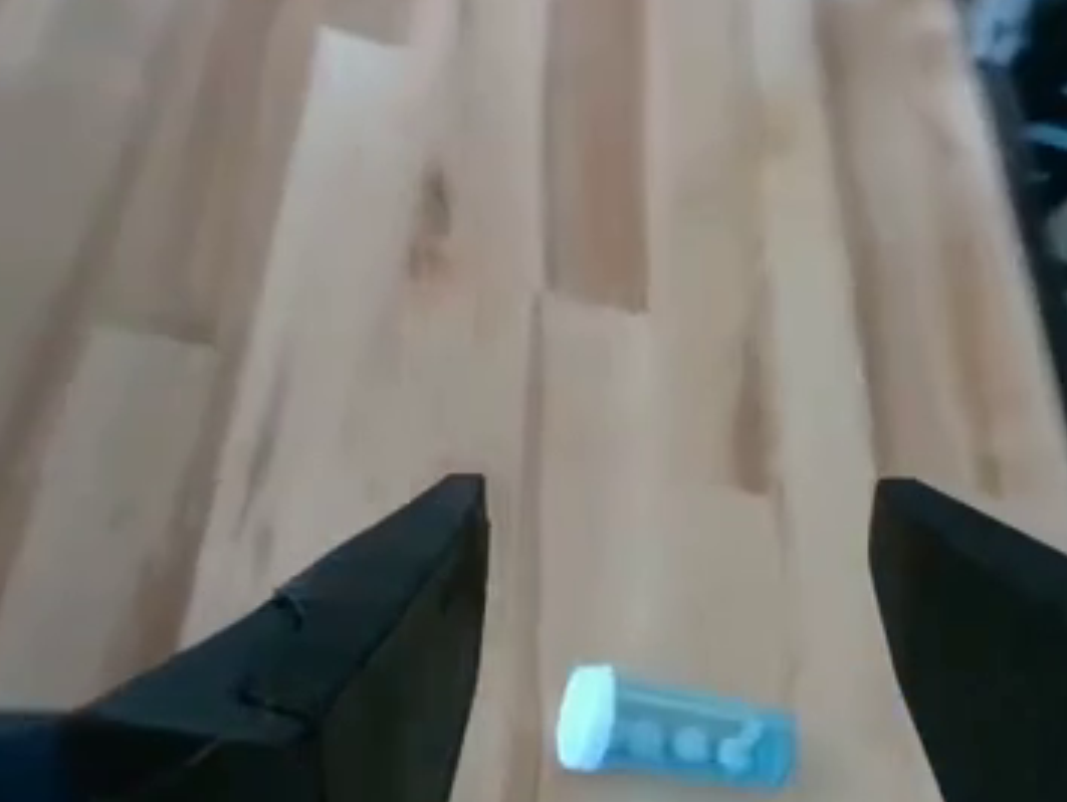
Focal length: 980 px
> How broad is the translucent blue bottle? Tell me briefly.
It's about 0.024 meters across.
